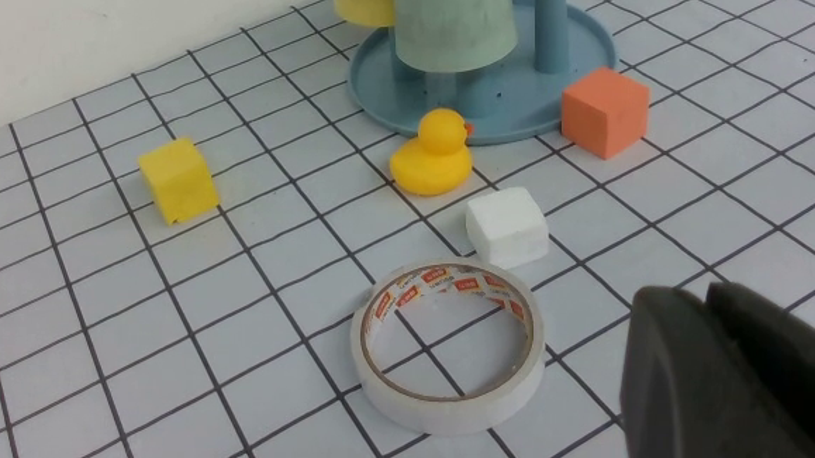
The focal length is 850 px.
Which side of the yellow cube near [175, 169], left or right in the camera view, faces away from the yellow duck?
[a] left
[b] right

a

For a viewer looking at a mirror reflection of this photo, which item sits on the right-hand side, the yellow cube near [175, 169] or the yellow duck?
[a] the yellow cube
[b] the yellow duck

a

